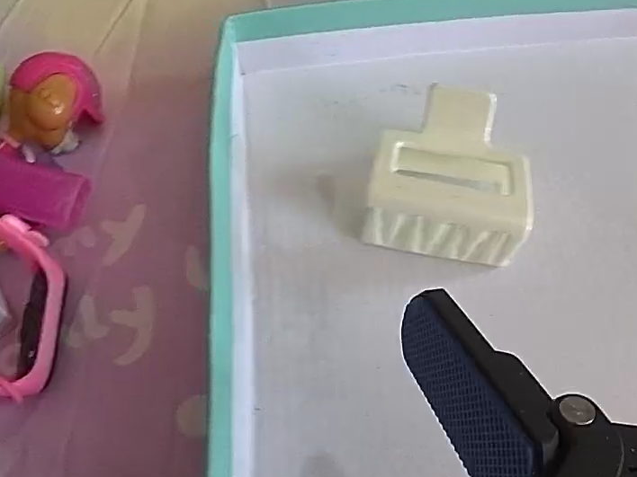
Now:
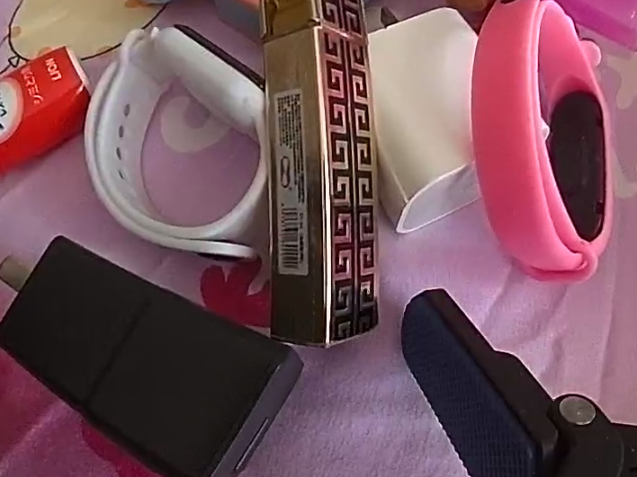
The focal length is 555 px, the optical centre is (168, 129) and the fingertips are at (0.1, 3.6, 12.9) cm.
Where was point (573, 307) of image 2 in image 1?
[39, 422]
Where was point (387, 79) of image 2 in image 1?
out of view
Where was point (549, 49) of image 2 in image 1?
[7, 240]
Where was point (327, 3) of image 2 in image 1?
out of view
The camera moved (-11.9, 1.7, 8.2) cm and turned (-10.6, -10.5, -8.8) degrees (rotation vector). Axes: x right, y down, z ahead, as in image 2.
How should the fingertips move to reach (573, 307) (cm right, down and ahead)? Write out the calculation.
In image 1: (39, 422)
Lens distortion: too large to triangulate
Estimated depth ≈ 10.0 cm
Right of the camera ≈ 9.5 cm
Down from the camera ≈ 4.2 cm
From the fingertips = (right, down, depth) - fingertips = (9.5, 4.2, 10.0) - (0.1, 3.6, 12.9) = (9.4, 0.6, -2.9) cm
Is that point where the fingertips would close? no
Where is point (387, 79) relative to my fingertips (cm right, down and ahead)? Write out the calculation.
In image 1: out of view, so can't triangulate
Estimated depth ≈ 11.9 cm
Right of the camera ≈ 5.0 cm
Down from the camera ≈ -1.1 cm
From the fingertips = (right, down, depth) - fingertips = (5.0, -1.1, 11.9) - (0.1, 3.6, 12.9) = (4.9, -4.7, -1.0) cm
Is that point where the fingertips would close? no
